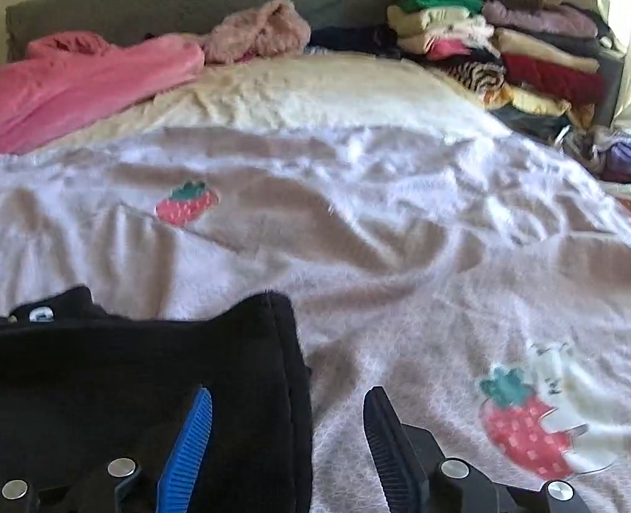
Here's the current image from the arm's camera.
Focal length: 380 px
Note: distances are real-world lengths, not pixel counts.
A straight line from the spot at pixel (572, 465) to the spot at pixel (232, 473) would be 6.3 inches long.
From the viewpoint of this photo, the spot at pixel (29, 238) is 10.6 inches away.
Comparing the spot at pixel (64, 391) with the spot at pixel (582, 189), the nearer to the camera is the spot at pixel (64, 391).
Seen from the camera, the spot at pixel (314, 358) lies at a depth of 7.3 inches.
